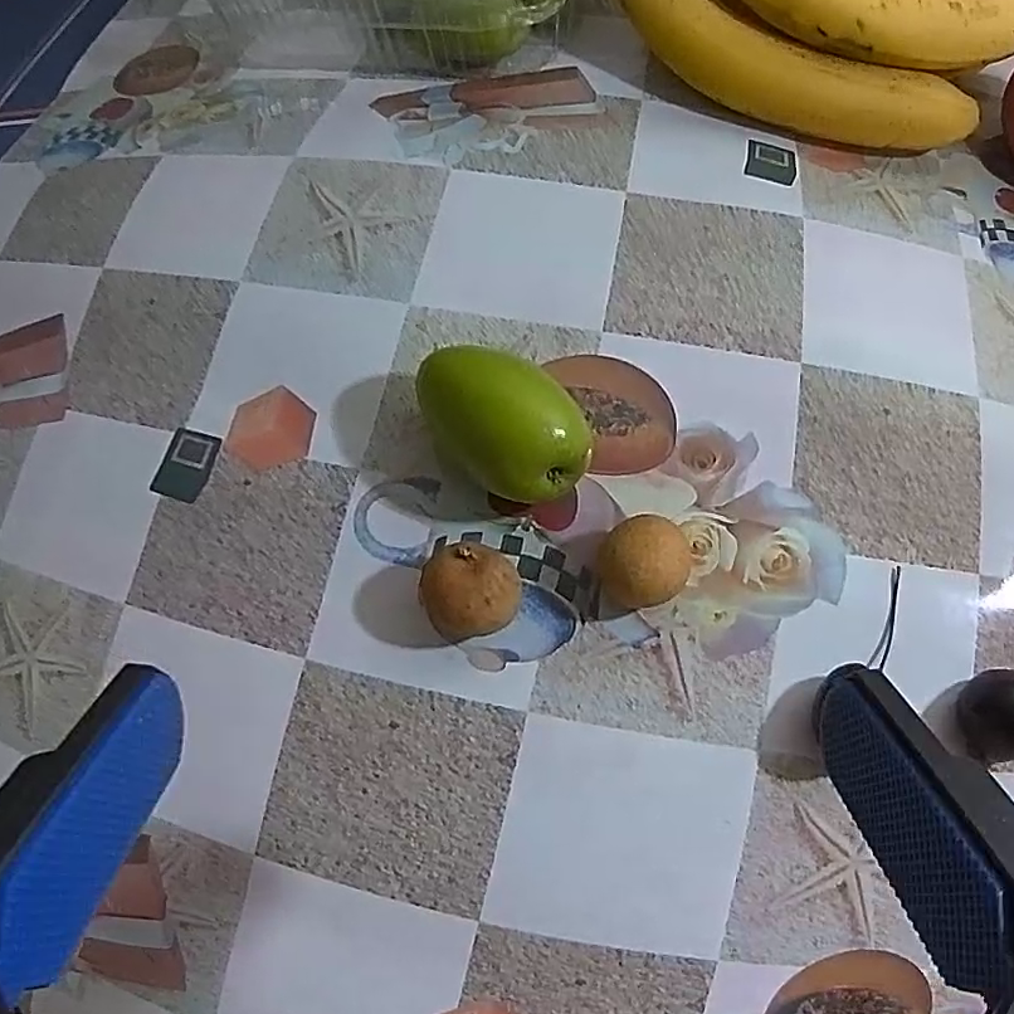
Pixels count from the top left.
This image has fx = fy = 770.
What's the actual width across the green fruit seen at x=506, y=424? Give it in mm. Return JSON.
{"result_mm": 36}
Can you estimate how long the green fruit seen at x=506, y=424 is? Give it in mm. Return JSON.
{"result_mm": 56}
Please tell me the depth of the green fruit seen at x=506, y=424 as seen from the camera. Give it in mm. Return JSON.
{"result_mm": 207}
